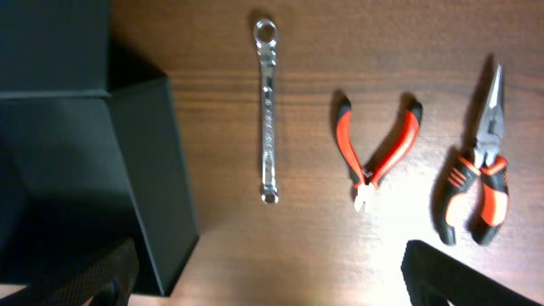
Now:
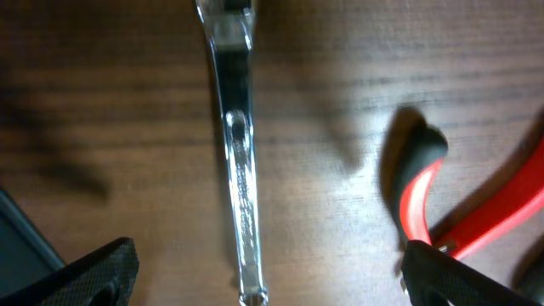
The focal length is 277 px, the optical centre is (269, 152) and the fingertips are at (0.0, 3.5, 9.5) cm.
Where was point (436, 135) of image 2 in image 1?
[347, 100]
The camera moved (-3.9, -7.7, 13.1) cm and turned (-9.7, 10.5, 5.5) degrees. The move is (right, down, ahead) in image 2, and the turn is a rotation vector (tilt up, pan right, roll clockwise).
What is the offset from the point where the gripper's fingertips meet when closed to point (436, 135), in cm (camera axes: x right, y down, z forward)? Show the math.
In image 1: (347, 100)
Lens distortion: small
Corrected for the turn = (347, 100) rotated by (9.7, -10.5, -5.5) degrees = (289, 47)
Shift in x = 289 − 436 = -147 px
Pixels from centre = 289 − 269 = 20 px
Depth = (focal length × move right − pixels from centre × move ahead) ÷ shift = (277 × (-3.9) − 20 × 13.1) ÷ (-147) = (-1080.3 − 262) ÷ (-147) = -1342.3 ÷ (-147) = 9.1 cm
Right of the camera = (x − centre x) × depth ÷ focal length = (436 − 269) × 9.1 ÷ 277 = 5.5 cm
Down from the camera = (y − centre y) × depth ÷ focal length = (135 − 152) × 9.1 ÷ 277 = -0.6 cm
From the fingertips = (right, down, depth) − fingertips = (5.5, -0.6, 9.1) − (0.0, 3.5, 9.5) = (5.5, -4.1, -0.4) cm
Between the fingers? no
